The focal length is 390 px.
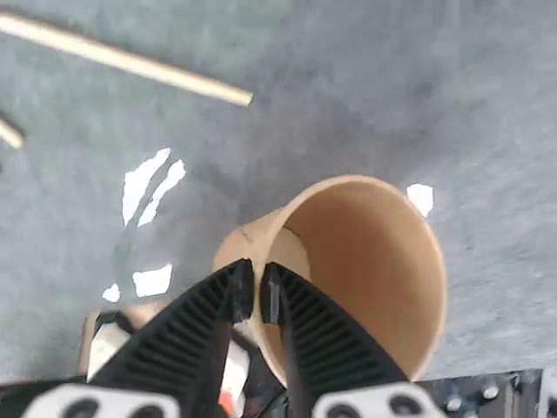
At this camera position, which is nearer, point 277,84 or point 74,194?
point 277,84

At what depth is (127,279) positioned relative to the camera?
9.36 inches

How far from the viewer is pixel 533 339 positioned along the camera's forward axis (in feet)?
0.805

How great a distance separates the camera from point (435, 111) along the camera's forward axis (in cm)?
18.9

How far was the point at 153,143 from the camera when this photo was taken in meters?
0.200

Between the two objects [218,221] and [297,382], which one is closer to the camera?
[297,382]

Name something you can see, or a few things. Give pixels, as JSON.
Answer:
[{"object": "tipped cup", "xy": [365, 279]}]

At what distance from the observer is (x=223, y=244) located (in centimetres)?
22.2

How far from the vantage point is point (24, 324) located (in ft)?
0.832

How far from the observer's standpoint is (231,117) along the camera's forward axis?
0.635 feet

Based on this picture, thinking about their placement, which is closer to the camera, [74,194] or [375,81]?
[375,81]

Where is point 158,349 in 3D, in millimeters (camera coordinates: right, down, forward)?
(-30, 32, 91)

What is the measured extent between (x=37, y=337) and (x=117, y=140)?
0.155 meters

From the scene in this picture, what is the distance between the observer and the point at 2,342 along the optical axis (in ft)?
0.854

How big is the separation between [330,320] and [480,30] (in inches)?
5.83

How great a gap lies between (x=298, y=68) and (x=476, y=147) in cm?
9.6

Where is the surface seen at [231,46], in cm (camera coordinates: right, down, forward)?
(-2.6, -7.4, 18.0)

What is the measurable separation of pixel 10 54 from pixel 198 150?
0.096 m
